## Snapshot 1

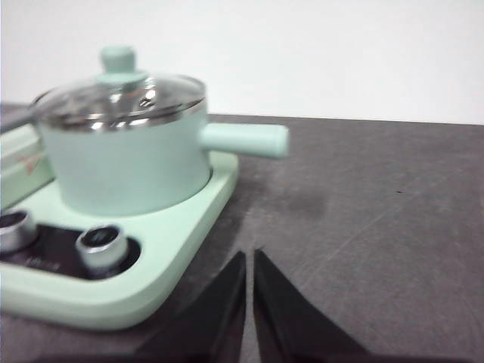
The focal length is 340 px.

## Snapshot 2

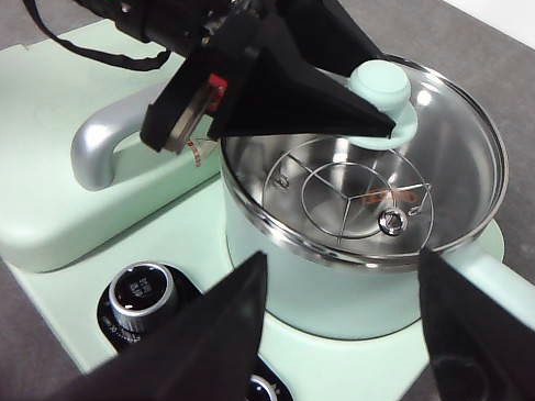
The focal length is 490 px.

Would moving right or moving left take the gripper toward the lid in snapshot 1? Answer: left
